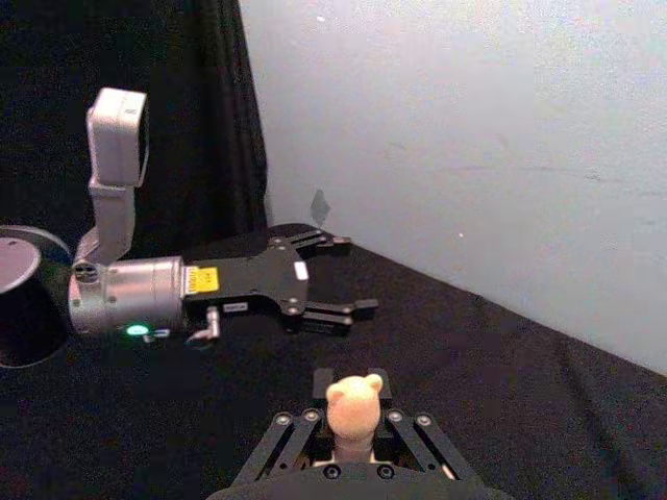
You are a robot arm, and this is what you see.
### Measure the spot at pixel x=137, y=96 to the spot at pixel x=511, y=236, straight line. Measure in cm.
42.1 cm

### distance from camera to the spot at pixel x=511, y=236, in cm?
48.7 cm

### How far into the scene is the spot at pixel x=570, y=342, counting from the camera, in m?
0.438 m

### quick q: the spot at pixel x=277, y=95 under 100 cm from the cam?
yes

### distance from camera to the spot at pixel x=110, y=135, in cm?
20.8 cm

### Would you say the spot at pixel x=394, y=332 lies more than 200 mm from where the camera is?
yes

